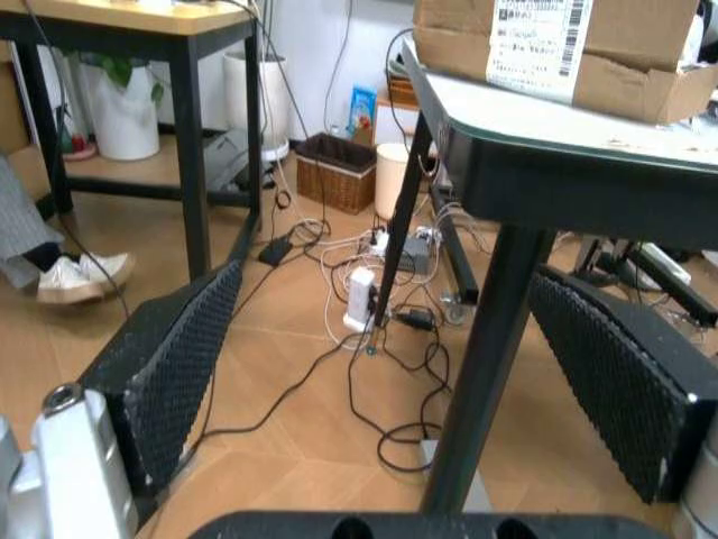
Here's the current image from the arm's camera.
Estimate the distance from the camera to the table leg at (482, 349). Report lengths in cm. about 35.1 centimeters
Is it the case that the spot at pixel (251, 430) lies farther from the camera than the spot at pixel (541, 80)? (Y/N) Y
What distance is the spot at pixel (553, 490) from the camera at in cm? about 96.2 centimeters
